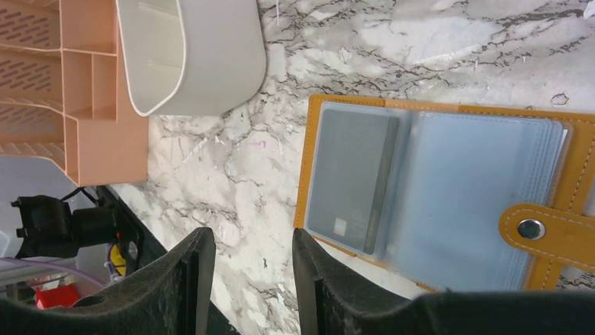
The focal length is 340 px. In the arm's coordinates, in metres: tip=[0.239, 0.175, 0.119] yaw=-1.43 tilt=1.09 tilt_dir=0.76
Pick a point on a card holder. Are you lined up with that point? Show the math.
Card holder: at (408, 211)
Going straight down, the gripper lands at: (368, 213)
Offset right in the image ≈ 0.025 m
Offset up in the image ≈ 0.003 m
Image right, in the arm's axes = (cos(yaw), sin(yaw)) = (cos(-1.43), sin(-1.43)) = (0.140, -0.990)
Image up, in the arm's axes = (-sin(yaw), cos(yaw)) = (0.990, 0.140)
Move = offset right * image right + offset up * image up = 0.025 * (0.140, -0.990) + 0.003 * (0.990, 0.140) = (0.006, -0.024) m
New position = tip + move = (0.239, 0.175) + (0.006, -0.024) = (0.245, 0.151) m
Length of the move = sqrt(0.006^2 + (-0.024)^2) = 0.025 m
Lined up (within 0.02 m)? 0.025 >= 0.02, so no
